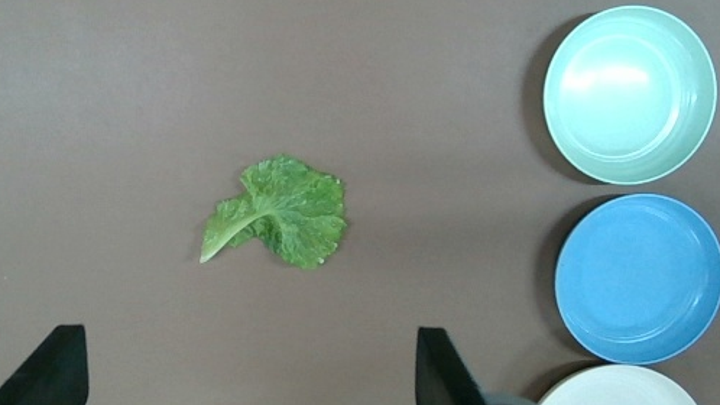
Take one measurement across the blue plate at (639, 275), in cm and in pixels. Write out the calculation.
Physical span: about 19.9 cm
Edge pixels: (639, 194), (639, 363)
Span in pixels = 363 - 194 = 169 px
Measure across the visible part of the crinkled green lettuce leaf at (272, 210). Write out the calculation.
Physical span: about 14.4 cm
Edge pixels: (215, 207), (342, 214)
Span in pixels = sqrt((342 - 215)^2 + (214 - 207)^2) = 127 px
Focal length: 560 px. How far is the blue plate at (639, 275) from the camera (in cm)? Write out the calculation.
Depth = focal length * physical span / span in pixels = 560 * 19.9 / 169 = 65.9 cm
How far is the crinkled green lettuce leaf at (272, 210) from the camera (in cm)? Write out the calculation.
Depth = focal length * physical span / span in pixels = 560 * 14.4 / 127 = 63.5 cm
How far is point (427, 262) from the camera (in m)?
0.649
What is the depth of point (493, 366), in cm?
66.0
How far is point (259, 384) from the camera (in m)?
0.652
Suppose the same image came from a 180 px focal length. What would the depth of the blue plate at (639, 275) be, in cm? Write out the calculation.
Depth = focal length * physical span / span in pixels = 180 * 19.9 / 169 = 21.2 cm
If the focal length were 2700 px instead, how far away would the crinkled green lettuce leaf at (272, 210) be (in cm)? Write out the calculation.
Depth = focal length * physical span / span in pixels = 2700 * 14.4 / 127 = 306.1 cm
